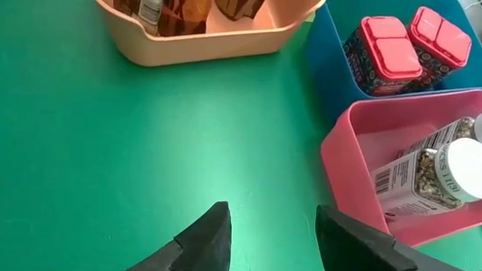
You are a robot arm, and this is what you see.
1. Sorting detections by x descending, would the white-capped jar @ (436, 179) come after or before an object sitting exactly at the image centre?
before
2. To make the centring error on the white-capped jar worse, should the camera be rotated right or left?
left
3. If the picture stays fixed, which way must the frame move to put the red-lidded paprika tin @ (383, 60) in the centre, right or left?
right
